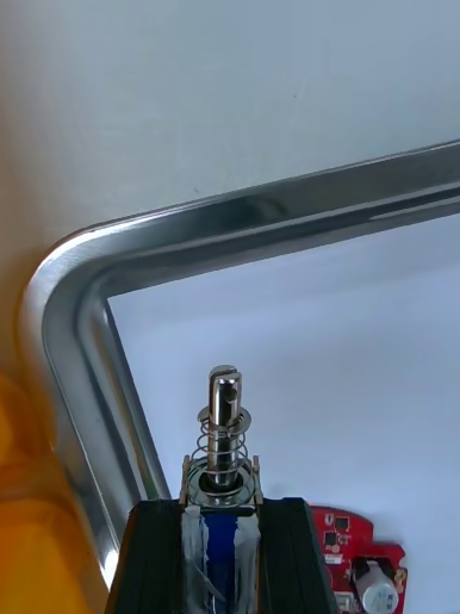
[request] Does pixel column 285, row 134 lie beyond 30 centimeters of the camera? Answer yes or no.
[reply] no
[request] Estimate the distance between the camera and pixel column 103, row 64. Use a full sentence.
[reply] The picture puts pixel column 103, row 64 at a depth of 16.0 centimeters.
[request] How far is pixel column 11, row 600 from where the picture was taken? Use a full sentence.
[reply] From where the picture was taken, pixel column 11, row 600 is about 15.7 centimeters away.
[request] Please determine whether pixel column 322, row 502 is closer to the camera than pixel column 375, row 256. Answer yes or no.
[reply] no
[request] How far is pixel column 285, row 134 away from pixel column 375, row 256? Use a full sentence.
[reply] A string stretched from pixel column 285, row 134 to pixel column 375, row 256 would measure 5.8 centimeters.
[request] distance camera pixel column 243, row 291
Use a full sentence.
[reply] Pixel column 243, row 291 has a depth from the camera of 18.3 centimeters.
